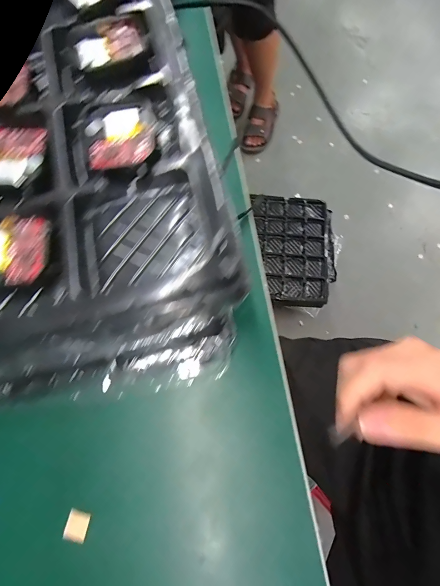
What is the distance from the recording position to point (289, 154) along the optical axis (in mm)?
1176

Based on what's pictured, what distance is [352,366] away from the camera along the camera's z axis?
20.7 centimetres

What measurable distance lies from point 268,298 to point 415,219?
1.106 meters

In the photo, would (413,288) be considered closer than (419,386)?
No

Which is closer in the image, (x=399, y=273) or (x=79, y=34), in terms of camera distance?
(x=79, y=34)

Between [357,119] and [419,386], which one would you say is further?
[357,119]

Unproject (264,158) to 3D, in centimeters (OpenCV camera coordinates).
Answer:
(17.6, -52.9, 113.7)

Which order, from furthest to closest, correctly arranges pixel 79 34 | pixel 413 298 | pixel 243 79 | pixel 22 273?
pixel 243 79 > pixel 413 298 > pixel 79 34 > pixel 22 273

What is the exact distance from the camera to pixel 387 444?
188 millimetres

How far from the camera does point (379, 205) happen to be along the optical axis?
44.87 inches

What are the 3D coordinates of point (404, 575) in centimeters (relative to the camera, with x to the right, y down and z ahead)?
(20.1, 30.8, 31.5)

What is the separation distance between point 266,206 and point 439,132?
807mm

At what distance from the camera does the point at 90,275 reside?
0.461 ft

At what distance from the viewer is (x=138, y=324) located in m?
0.159

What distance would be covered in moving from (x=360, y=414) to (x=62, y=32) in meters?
0.306

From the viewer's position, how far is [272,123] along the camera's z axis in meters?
1.120

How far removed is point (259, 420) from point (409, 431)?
0.250 m

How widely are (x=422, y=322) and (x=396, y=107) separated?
0.874m

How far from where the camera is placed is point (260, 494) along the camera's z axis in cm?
36.6

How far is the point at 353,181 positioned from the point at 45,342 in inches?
50.03

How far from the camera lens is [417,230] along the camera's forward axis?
1.066m

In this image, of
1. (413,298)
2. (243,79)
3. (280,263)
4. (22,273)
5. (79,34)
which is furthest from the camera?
(243,79)

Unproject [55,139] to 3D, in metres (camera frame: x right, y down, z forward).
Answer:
(-0.087, -0.081, 0.152)
